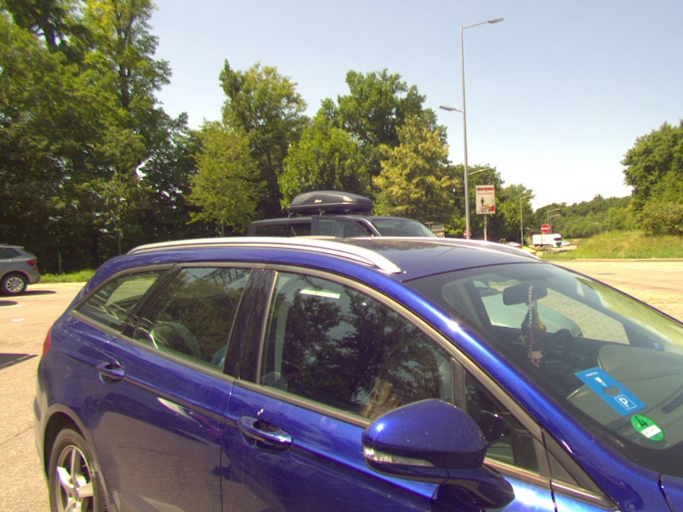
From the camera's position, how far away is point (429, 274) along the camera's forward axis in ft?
8.30

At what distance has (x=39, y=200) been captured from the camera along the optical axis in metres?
25.7

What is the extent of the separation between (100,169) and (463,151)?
18897 millimetres

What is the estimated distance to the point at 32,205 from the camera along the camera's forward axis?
29455mm

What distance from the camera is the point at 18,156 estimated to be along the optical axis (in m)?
30.0

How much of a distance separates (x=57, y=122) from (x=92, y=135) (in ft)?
8.70

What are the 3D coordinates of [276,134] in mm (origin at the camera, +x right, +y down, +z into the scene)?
(-5895, -10908, 49445)

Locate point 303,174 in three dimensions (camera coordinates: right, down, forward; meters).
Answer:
(-2.39, -5.20, 34.97)

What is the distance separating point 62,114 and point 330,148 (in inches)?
612

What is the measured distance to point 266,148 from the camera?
50.6 metres

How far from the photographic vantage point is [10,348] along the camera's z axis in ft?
27.1

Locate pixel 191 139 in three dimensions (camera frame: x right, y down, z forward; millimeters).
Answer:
(-11697, -9007, 42931)

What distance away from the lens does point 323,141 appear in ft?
122

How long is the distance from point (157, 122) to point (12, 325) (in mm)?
29706

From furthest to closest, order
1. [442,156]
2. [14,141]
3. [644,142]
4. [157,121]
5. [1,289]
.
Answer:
[644,142] → [157,121] → [14,141] → [442,156] → [1,289]

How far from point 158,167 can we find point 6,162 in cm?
1417

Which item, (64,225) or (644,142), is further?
(644,142)

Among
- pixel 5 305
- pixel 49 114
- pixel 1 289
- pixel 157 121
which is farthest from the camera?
pixel 157 121

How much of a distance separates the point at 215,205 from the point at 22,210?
991cm

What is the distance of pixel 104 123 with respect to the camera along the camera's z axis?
1224 inches

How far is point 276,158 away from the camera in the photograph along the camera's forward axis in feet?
155

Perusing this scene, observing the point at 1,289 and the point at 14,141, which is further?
the point at 14,141

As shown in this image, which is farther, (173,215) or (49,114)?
(173,215)
